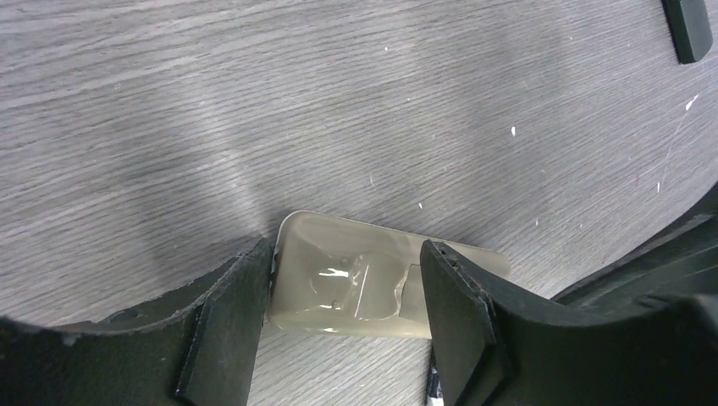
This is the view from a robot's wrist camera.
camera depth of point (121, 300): 13cm
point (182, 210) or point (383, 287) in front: Point (182, 210)
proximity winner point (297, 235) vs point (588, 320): Point (588, 320)
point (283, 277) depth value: 14cm
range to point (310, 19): 15cm
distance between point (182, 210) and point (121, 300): 4cm
